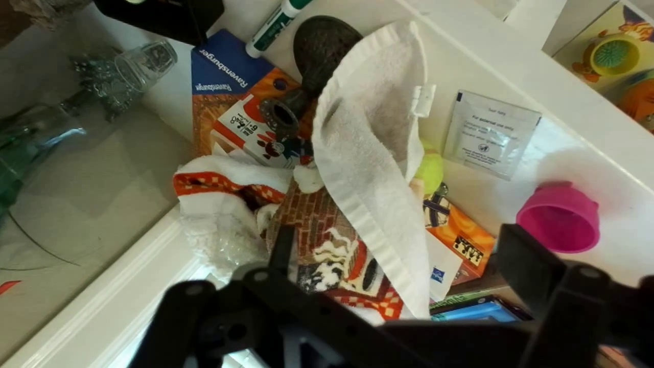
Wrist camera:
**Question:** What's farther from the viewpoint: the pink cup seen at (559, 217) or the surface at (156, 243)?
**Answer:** the surface at (156, 243)

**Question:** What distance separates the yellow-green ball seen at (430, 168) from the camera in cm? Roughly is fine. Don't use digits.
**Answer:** thirty-three centimetres

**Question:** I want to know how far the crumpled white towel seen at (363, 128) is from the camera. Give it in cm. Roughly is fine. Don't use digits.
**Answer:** twenty-eight centimetres

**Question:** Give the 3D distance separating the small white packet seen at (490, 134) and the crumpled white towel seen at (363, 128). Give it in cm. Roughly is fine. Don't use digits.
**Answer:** eleven centimetres

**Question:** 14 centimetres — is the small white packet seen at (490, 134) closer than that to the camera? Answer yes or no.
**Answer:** no

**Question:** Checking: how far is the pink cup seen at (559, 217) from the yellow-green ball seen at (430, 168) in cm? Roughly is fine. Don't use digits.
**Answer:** twelve centimetres

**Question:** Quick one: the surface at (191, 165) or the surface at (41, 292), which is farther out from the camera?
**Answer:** the surface at (41, 292)

